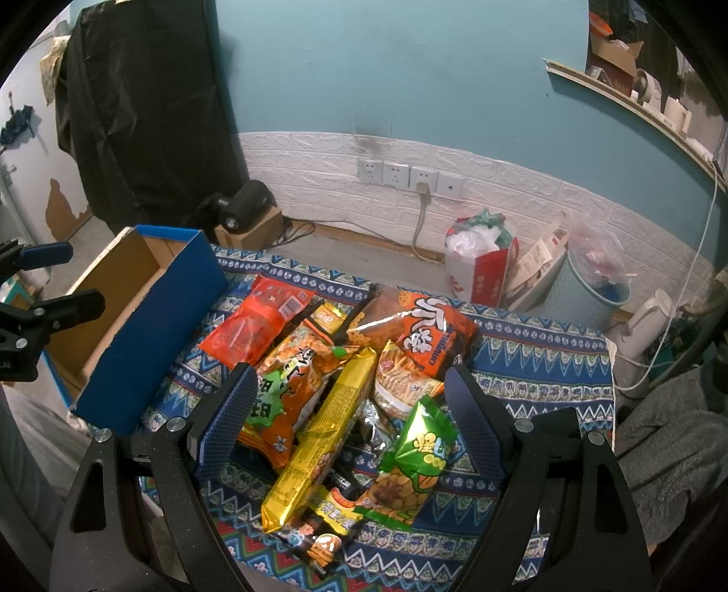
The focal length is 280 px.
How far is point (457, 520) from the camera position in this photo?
0.688 feet

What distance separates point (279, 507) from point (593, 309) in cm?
76.4

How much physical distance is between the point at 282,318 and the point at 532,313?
78.3cm

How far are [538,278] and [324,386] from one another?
703 millimetres

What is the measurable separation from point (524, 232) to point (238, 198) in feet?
3.25

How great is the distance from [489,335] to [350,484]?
0.25 meters

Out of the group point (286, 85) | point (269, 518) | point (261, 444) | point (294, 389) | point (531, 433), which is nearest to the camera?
point (531, 433)

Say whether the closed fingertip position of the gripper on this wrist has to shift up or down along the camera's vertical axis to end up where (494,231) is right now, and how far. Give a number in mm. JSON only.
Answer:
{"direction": "up", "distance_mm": 209}

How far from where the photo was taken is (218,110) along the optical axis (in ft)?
2.48

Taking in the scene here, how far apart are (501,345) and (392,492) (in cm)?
23.1

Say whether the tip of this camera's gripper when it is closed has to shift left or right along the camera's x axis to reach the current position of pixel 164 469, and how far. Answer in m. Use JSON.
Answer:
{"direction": "left", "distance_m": 0.050}

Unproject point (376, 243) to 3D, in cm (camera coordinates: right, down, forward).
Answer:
(8.8, -18.9, 102.7)

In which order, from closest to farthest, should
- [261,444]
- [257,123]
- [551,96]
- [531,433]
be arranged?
[531,433], [261,444], [551,96], [257,123]

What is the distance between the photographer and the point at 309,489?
200 millimetres

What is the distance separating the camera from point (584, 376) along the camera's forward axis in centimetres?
28.0

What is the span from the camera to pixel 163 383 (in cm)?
31.1

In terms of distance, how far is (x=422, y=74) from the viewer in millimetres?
541

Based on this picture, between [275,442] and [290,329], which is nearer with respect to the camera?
[275,442]

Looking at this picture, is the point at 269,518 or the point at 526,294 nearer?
the point at 269,518

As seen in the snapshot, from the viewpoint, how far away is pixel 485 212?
67.0 centimetres

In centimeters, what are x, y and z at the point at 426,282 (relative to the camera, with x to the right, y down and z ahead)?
(24.6, -4.1, 91.0)

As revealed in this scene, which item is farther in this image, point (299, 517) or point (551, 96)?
point (551, 96)

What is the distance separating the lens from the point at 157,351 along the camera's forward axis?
11.81 inches

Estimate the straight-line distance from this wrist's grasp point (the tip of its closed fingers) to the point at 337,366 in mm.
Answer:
163

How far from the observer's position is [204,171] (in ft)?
2.75

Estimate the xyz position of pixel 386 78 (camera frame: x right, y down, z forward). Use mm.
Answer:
(91, -579, 584)

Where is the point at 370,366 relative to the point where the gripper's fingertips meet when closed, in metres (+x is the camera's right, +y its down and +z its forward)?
(0.017, 0.037, 0.151)
